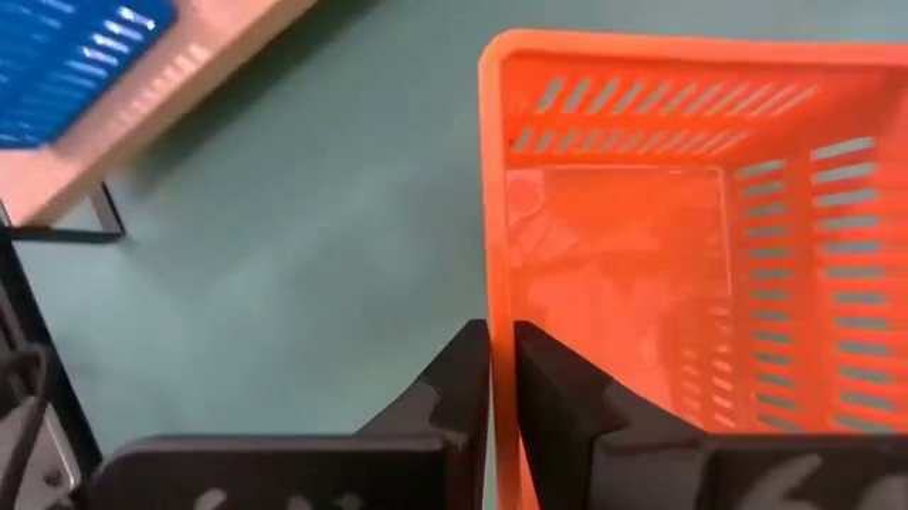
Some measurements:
Q1. How far forward is the blue basket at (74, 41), measured from the fingertips along where the gripper points in centimeters?
A1. Roughly 7.7 cm ahead of the tips.

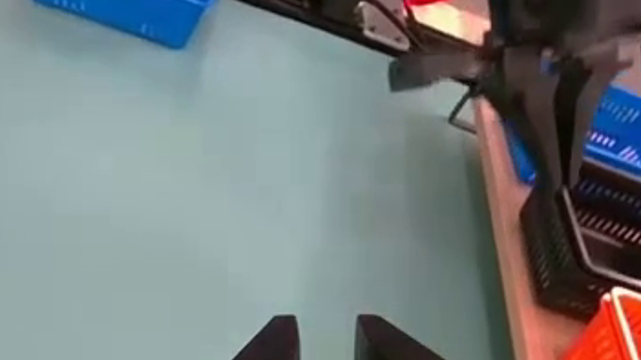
Q2. How far forward is the black basket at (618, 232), measured from the fingertips along where the gripper points in centimeters?
A2. Roughly 33.4 cm ahead of the tips.

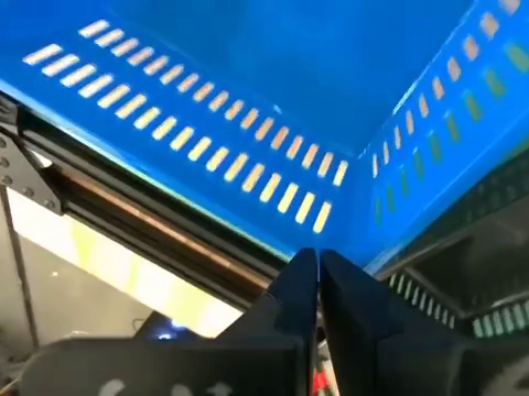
Q3. How far forward is the blue basket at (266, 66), measured from the fingertips along where the gripper points in centimeters?
A3. Roughly 9.7 cm ahead of the tips.

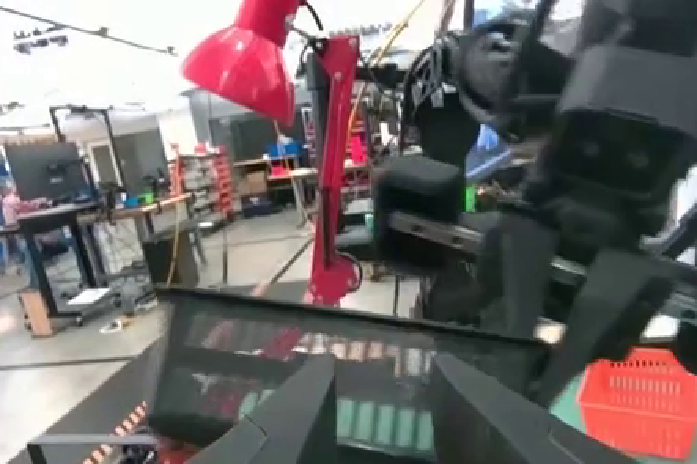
Q4. How far forward is the black basket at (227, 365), measured from the fingertips along where the gripper points in centimeters?
A4. Roughly 6.5 cm ahead of the tips.

